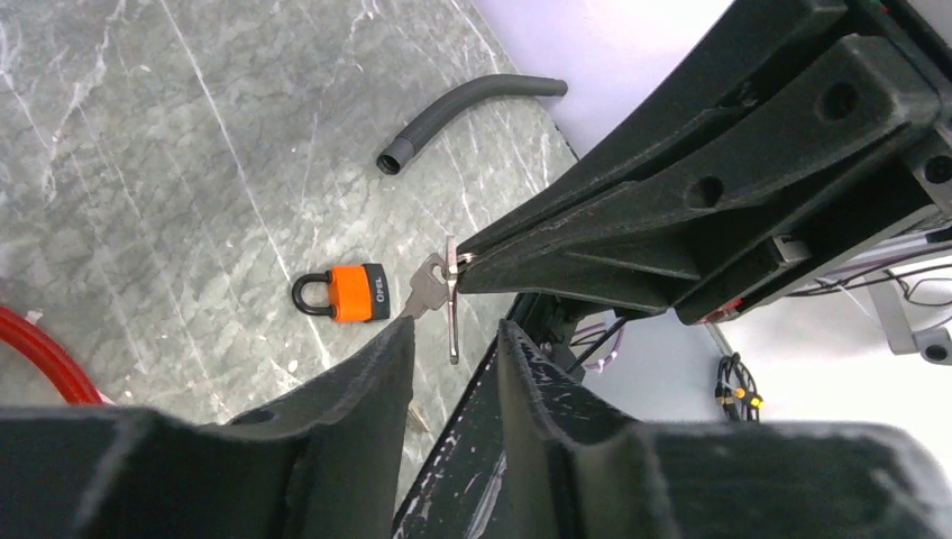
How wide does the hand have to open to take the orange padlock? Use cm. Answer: About 4.2 cm across.
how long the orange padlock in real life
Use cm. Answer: Maybe 7.1 cm.
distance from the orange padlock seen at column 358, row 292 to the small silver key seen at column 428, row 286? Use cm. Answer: They're about 22.3 cm apart.
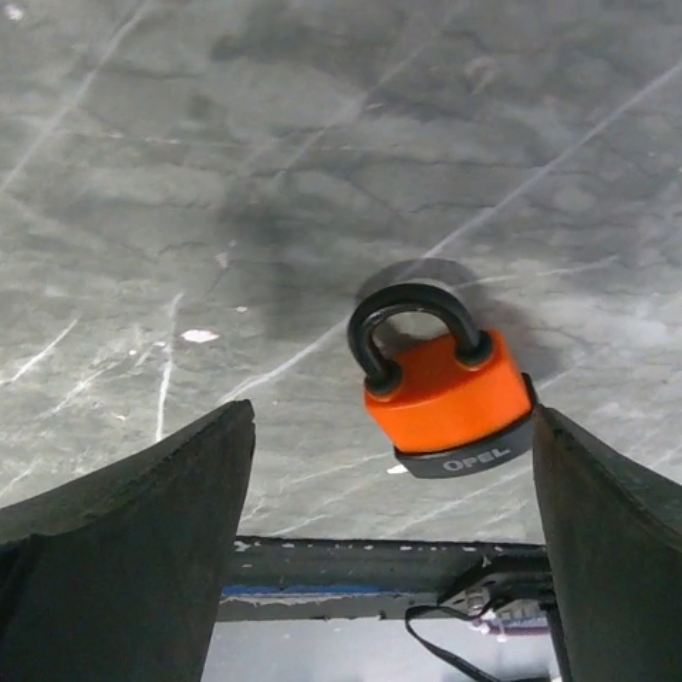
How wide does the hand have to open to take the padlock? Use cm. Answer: About 4.2 cm across.
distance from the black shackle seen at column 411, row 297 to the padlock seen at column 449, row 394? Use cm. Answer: They're about 3.0 cm apart.
